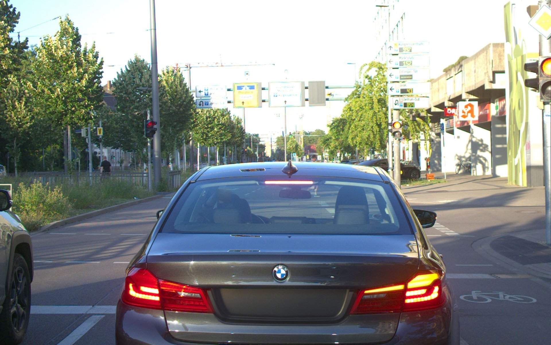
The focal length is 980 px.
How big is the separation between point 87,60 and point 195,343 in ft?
102

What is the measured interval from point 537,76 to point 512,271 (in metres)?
29.3

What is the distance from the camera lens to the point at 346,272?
455 cm

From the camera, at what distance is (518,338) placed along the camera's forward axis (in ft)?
27.7

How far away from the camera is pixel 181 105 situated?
203 ft

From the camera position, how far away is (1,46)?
83.5ft

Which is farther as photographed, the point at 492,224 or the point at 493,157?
the point at 493,157

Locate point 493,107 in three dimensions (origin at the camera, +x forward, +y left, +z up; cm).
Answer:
(5740, -1282, 356)

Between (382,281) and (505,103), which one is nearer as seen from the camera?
(382,281)

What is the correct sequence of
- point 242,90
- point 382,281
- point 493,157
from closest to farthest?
point 382,281
point 493,157
point 242,90

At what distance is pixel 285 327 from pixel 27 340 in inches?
149

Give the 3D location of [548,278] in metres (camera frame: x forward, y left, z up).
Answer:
(12.37, -3.46, -1.37)

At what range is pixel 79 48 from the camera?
34.5 metres

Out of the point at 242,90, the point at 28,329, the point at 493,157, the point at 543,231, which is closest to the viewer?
the point at 28,329

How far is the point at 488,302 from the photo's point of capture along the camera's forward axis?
10.4 m

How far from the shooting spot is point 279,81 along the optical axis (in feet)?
245

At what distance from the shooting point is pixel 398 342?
4.57 meters

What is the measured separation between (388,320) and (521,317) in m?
5.30

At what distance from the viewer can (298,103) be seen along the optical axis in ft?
246

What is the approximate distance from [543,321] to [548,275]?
3728mm

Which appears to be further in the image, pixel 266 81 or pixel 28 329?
pixel 266 81

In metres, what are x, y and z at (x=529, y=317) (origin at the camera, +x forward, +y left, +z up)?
(9.61, -2.50, -1.44)

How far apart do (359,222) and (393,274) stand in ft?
2.16
